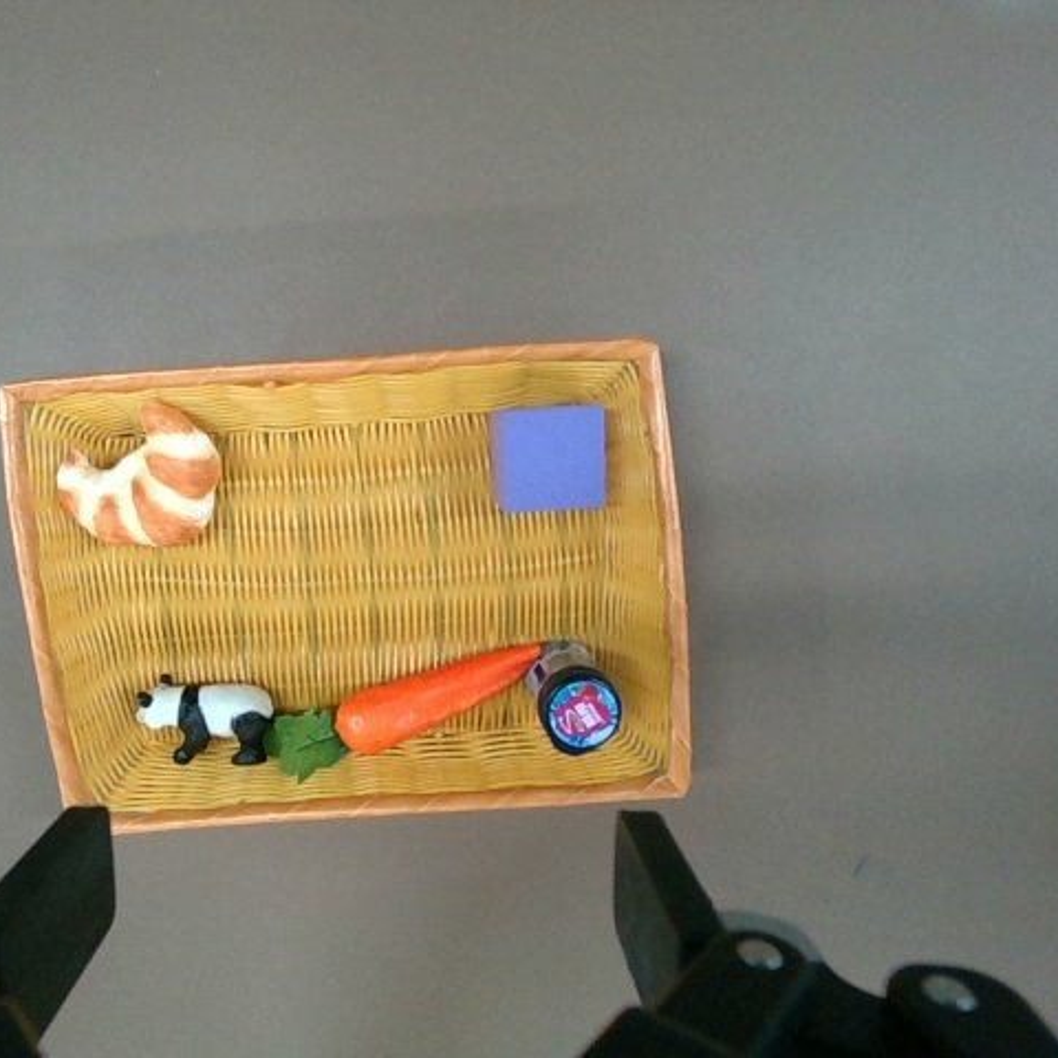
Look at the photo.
Of the purple block near (x=549, y=450) and the basket near (x=358, y=560), the narrower object in reality is the purple block.
In this photo, the way the basket near (x=358, y=560) must go, left or right, to reach the purple block near (x=549, y=450) is right.
